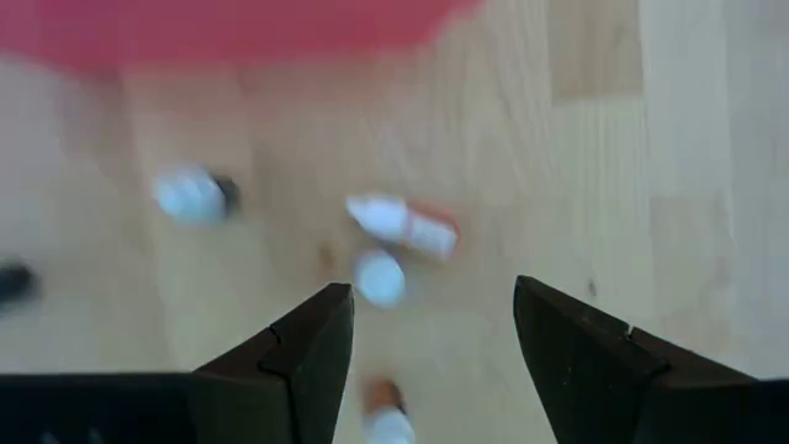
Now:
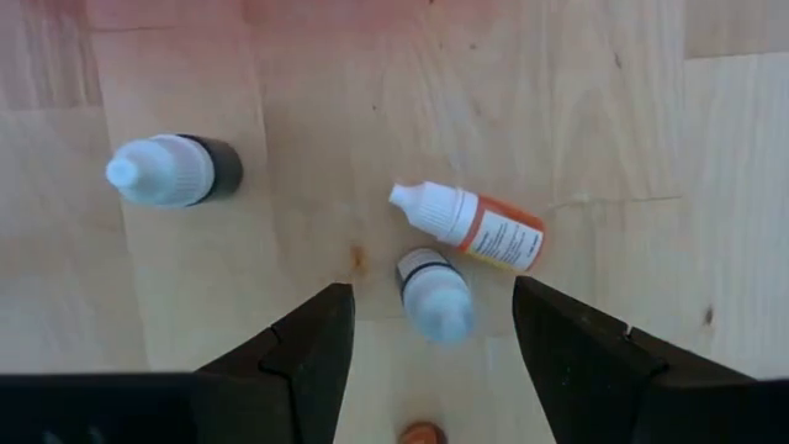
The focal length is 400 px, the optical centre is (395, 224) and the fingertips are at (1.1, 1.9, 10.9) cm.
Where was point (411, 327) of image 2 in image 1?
[367, 306]
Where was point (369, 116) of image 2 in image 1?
[329, 151]
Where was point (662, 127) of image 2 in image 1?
[542, 152]
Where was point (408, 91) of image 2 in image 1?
[357, 133]
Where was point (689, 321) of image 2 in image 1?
[577, 291]
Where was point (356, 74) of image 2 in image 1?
[319, 122]
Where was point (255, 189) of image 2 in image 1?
[249, 209]
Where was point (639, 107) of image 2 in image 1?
[524, 140]
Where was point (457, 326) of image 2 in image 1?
[401, 302]
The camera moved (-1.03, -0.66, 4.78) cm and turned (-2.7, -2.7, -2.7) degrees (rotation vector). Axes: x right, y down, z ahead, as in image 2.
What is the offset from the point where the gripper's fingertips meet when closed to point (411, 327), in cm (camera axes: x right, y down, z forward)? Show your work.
In image 1: (367, 306)
Lens distortion: small
Corrected for the turn = (367, 306) rotated by (2.7, 2.7, 2.7) degrees = (383, 285)
Shift in y = 285 - 327 = -42 px
Pixels from centre = 285 - 224 = 61 px
Depth = (focal length * move down - pixels from centre * move ahead) / shift = (400 * (-0.66) - 61 * 4.78) / (-42) = (-264 - 291.58) / (-42) = -555.58 / (-42) = 13.2 cm
Right of the camera = (x - centre x) * depth / focal length = (411 - 395) * 13.2 / 400 = 0.5 cm
Down from the camera = (y - centre y) * depth / focal length = (327 - 224) * 13.2 / 400 = 3.4 cm
From the fingertips = (right, down, depth) - fingertips = (0.5, 3.4, 13.2) - (1.1, 1.9, 10.9) = (-0.6, 1.5, 2.3) cm
Between the fingers? no
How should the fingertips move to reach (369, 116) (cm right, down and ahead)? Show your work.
In image 1: (329, 151)
Lens distortion: small
Corrected for the turn = (329, 151) rotated by (2.7, 2.7, 2.7) degrees = (352, 129)
Shift in x = 352 - 369 = -17 px
Pixels from centre = 352 - 395 = -43 px
Depth = (focal length * move right - pixels from centre * move ahead) / shift = (400 * (-1.03) - (-43) * 4.78) / (-17) = (-412 - (-205.54)) / (-17) = -206.46 / (-17) = 12.1 cm
Right of the camera = (x - centre x) * depth / focal length = (369 - 395) * 12.1 / 400 = -0.8 cm
Down from the camera = (y - centre y) * depth / focal length = (116 - 224) * 12.1 / 400 = -3.3 cm
From the fingertips = (right, down, depth) - fingertips = (-0.8, -3.3, 12.1) - (1.1, 1.9, 10.9) = (-1.9, -5.2, 1.2) cm
Between the fingers? no
